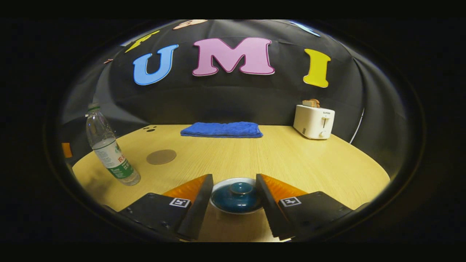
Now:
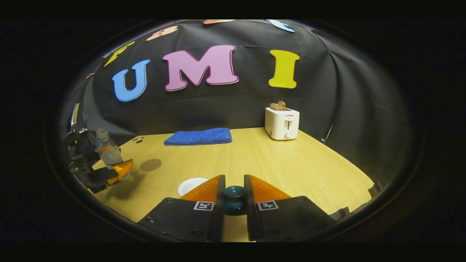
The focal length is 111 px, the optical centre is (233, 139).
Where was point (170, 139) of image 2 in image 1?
[189, 129]
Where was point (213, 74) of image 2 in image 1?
[248, 63]
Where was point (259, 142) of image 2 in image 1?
[292, 139]
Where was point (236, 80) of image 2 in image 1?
[272, 72]
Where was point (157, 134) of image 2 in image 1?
[172, 125]
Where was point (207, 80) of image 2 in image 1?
[241, 68]
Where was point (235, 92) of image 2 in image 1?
[268, 85]
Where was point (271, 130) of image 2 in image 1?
[305, 128]
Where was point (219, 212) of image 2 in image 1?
on the gripper
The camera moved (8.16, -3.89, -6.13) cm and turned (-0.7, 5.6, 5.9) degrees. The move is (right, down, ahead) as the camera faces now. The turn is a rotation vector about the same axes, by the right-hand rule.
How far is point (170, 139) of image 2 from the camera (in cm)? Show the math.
Same point in image 1: (189, 129)
Lens distortion: too large to triangulate
Estimated depth ≈ 53.3 cm
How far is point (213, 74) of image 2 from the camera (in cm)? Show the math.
Same point in image 1: (248, 63)
Lens distortion: too large to triangulate
Estimated depth ≈ 43.0 cm
